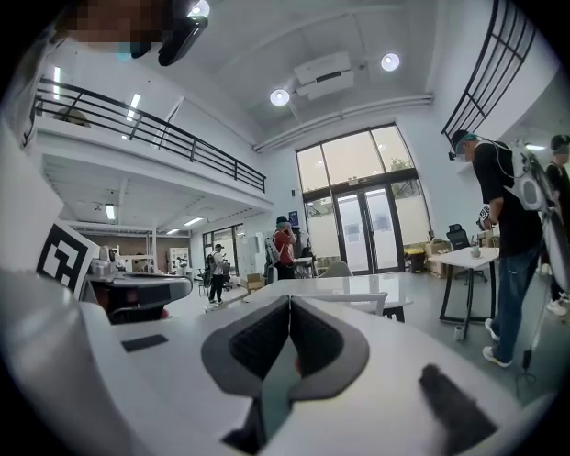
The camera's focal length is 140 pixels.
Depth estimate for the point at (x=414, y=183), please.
268cm or so.
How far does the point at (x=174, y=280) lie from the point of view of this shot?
It's roughly 13cm from the lens.
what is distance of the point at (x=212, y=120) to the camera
Approximately 303cm.
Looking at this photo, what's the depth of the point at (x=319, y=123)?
Around 349cm.
